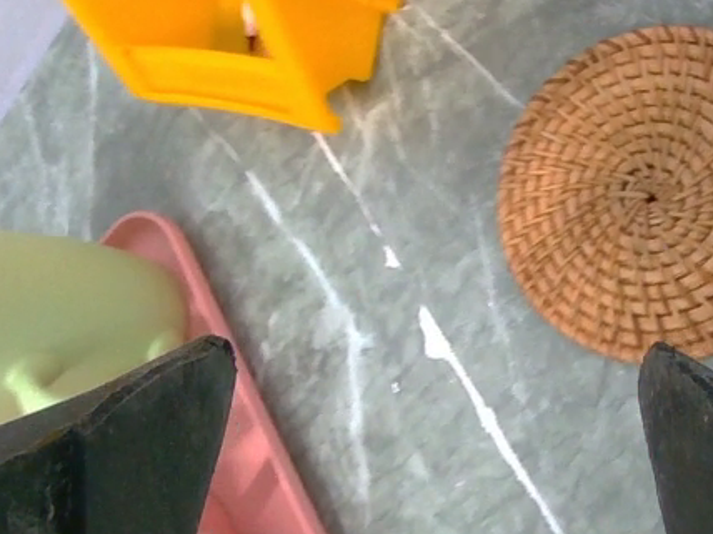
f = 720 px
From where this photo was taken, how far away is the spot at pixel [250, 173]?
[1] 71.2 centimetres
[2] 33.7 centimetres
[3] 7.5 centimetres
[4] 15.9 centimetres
2
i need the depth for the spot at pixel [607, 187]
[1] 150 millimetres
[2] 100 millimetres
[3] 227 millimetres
3
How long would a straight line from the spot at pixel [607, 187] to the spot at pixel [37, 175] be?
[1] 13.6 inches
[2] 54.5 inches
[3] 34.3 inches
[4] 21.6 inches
1
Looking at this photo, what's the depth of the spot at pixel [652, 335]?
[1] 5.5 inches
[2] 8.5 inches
2
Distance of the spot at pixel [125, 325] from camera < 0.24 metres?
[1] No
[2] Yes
1
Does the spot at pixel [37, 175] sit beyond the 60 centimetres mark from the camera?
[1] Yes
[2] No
2
